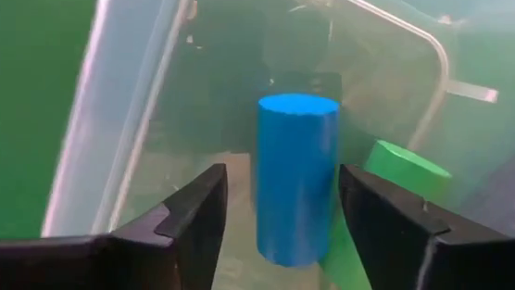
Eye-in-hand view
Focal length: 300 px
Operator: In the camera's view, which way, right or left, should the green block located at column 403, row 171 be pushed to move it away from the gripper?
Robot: right
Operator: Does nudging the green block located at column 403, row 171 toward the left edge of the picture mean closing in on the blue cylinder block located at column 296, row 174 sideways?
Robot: yes
